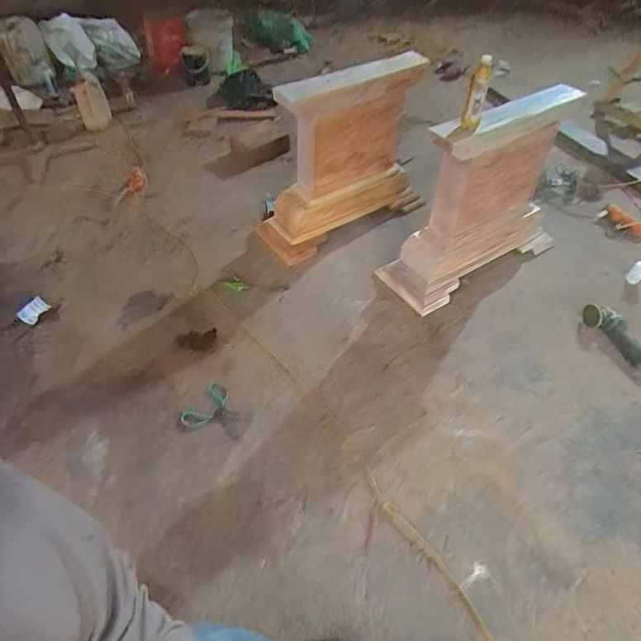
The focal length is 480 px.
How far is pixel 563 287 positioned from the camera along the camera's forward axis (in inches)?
74.18

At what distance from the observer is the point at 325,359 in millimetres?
1642

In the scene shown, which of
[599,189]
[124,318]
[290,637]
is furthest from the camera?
[599,189]

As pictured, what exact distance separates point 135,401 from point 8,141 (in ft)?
5.430

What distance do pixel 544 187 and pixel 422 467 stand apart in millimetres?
1708

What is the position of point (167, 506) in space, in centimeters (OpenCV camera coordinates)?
(-42.8, 52.0, 133.0)

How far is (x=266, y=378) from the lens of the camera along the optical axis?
1586 mm

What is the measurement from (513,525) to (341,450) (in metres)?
0.510

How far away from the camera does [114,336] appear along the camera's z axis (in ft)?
5.598

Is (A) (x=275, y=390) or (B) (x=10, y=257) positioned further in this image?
(B) (x=10, y=257)

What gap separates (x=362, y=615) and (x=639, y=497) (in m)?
0.852

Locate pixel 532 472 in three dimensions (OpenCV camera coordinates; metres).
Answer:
(0.622, 0.447, 1.399)

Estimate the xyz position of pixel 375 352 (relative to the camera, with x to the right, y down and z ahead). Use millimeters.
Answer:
(193, 112, 1676)

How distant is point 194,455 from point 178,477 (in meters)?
0.074

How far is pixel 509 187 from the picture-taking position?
183.6 centimetres

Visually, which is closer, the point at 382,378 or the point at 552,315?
the point at 382,378

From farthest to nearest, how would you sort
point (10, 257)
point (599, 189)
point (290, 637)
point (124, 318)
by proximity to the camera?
1. point (599, 189)
2. point (10, 257)
3. point (124, 318)
4. point (290, 637)

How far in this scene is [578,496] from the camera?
1350 millimetres

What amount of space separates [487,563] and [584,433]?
0.545m

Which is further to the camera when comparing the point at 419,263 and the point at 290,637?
the point at 419,263

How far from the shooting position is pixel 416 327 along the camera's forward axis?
5.729 ft

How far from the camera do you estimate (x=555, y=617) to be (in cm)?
114.8

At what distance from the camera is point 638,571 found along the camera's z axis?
1214 mm
